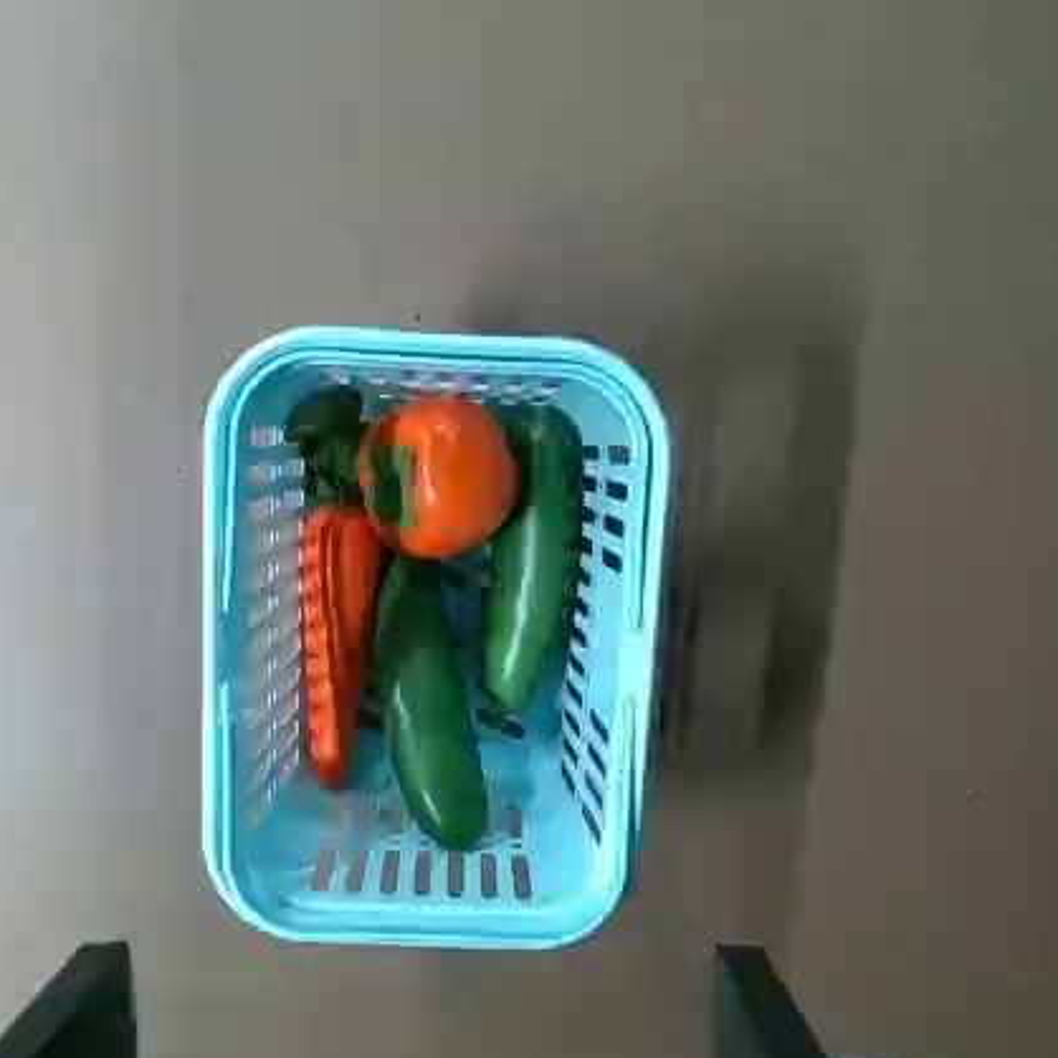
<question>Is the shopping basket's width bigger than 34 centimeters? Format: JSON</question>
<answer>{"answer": false}</answer>
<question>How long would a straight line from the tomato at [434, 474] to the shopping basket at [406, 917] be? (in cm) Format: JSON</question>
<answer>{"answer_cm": 21.2}</answer>
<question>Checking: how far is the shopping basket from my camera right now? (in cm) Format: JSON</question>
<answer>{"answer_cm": 44.9}</answer>
